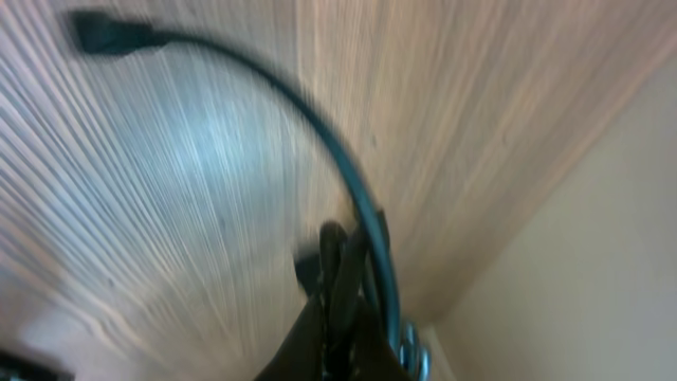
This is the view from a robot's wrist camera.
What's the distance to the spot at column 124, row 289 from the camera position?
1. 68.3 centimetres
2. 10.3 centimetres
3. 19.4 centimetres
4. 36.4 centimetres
4
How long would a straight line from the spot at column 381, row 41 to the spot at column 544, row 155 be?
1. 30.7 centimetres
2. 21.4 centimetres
1
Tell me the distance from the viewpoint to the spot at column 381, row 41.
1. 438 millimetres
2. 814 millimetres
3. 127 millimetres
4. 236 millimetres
4
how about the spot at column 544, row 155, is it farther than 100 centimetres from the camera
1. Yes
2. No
2
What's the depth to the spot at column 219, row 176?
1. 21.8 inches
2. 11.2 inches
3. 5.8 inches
2
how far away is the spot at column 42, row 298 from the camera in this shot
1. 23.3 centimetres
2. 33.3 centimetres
2
